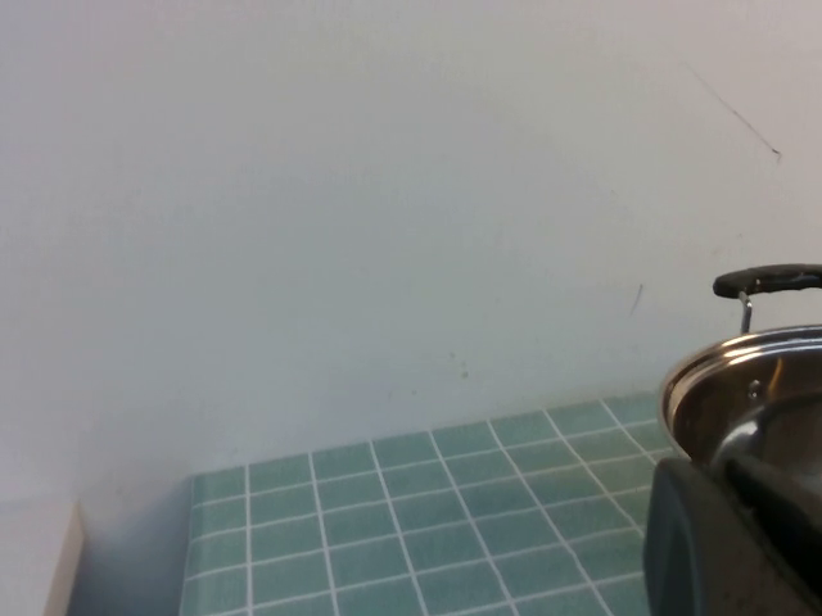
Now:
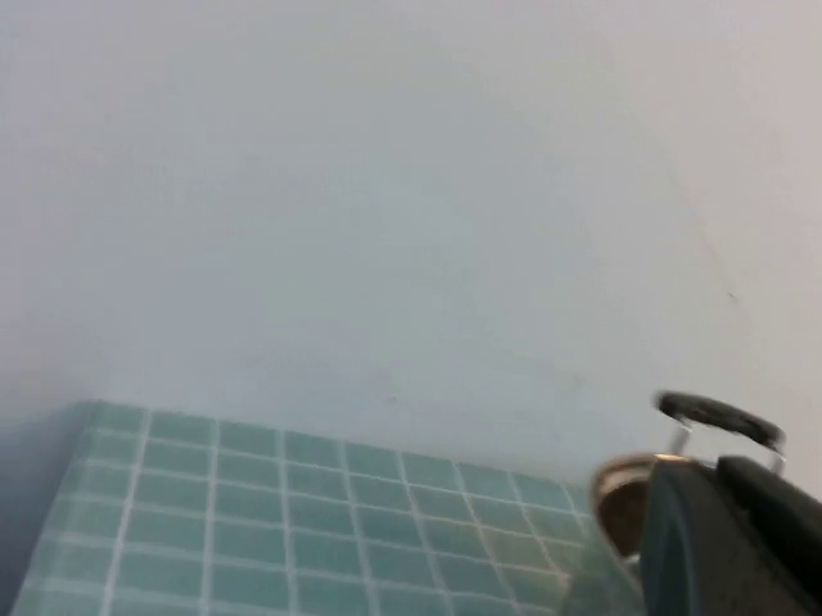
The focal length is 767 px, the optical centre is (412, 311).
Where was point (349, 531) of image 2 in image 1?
[460, 516]
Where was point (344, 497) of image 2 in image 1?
[447, 484]
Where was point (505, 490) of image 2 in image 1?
[601, 419]
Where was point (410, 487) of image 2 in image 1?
[507, 450]
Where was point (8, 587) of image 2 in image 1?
out of view
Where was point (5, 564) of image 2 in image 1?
out of view
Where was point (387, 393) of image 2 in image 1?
[453, 370]
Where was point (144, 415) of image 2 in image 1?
[243, 472]
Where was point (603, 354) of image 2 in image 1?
[649, 252]
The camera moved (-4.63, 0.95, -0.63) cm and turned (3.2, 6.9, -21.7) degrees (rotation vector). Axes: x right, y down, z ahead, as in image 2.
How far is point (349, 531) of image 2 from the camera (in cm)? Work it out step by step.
Same point in image 1: (460, 516)
Lens distortion: small
With the camera's turn undone = (460, 516) rotated by (-3.2, -6.9, 21.7) degrees = (280, 549)
Shift in x = 280 - 349 = -69 px
Pixels from centre = 280 - 412 = -132 px
Depth = (focal length * move right - pixels from centre * move ahead) / shift = (767 * (-4.63) - (-132) * (-0.63)) / (-69) = (-3551.21 - 83.16) / (-69) = -3634.37 / (-69) = 52.7 cm
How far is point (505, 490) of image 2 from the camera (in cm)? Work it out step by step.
Same point in image 1: (601, 419)
Lens distortion: small
With the camera's turn undone = (601, 419) rotated by (-3.2, -6.9, 21.7) degrees = (449, 505)
Shift in x = 449 - 505 = -56 px
Pixels from centre = 449 - 412 = 37 px
Depth = (focal length * move right - pixels from centre * move ahead) / shift = (767 * (-4.63) - 37 * (-0.63)) / (-56) = (-3551.21 - (-23.31)) / (-56) = -3527.9 / (-56) = 63.0 cm
